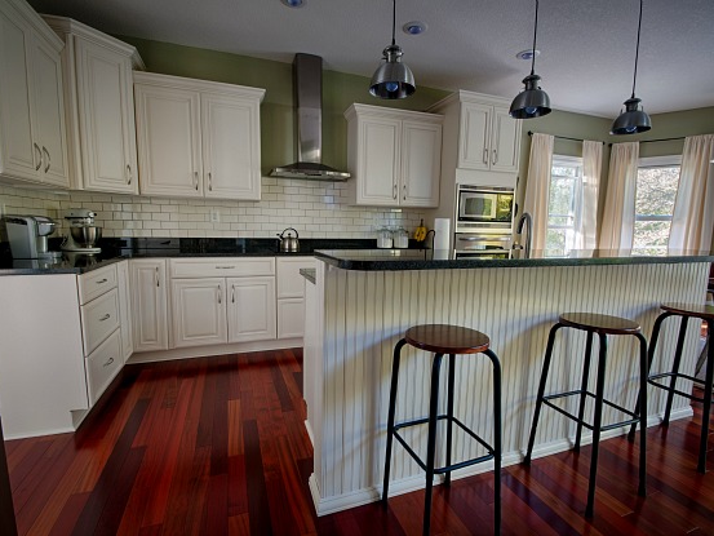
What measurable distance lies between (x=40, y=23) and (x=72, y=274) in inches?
62.9

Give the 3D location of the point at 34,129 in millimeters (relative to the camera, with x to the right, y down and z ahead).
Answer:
(-1968, -842, 2096)

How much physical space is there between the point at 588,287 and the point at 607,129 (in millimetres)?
4501

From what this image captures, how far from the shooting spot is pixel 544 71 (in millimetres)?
3607

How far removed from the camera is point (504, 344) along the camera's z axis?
173 centimetres

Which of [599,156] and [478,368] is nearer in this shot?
[478,368]

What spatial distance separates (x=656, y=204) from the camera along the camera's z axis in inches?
192

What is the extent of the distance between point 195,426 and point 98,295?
3.43ft

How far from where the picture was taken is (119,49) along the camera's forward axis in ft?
8.75

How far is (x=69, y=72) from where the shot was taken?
2.44 m

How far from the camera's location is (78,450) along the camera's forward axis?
5.97 ft

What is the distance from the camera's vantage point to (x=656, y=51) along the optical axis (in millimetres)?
3107

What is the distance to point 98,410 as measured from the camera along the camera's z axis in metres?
2.22

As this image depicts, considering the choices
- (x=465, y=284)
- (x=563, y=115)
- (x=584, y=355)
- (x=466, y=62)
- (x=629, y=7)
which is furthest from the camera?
(x=563, y=115)

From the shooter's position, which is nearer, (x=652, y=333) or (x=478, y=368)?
(x=478, y=368)

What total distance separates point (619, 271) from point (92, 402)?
312cm

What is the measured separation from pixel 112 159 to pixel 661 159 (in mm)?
6395

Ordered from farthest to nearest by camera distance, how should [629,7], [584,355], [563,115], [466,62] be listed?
[563,115], [466,62], [629,7], [584,355]

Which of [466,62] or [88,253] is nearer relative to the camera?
[88,253]

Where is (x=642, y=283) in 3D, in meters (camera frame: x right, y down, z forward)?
(1.66, 0.09, 2.04)

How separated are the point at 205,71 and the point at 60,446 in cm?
316

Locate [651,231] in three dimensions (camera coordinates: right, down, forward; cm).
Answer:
(413, -51, 493)

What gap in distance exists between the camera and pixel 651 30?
9.17ft
